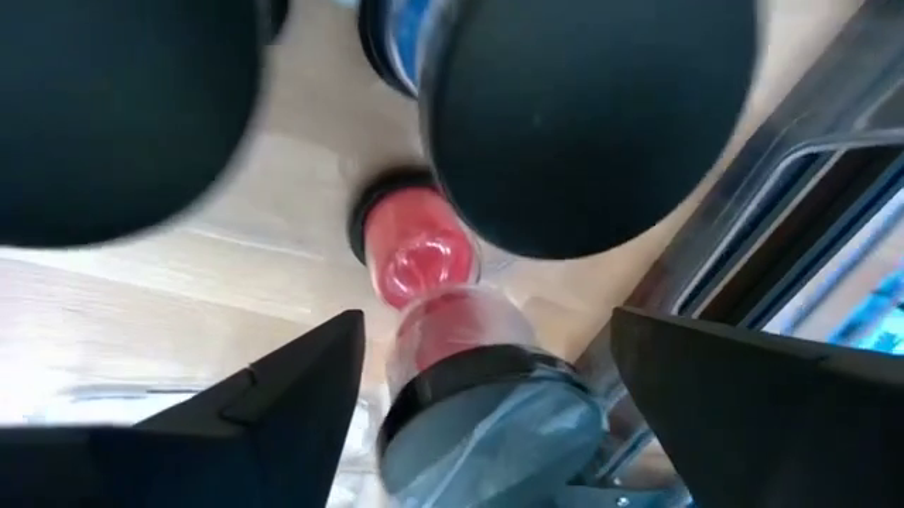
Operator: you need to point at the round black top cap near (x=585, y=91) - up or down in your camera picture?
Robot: up
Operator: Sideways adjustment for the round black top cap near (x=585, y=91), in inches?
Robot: right by 0.3 in
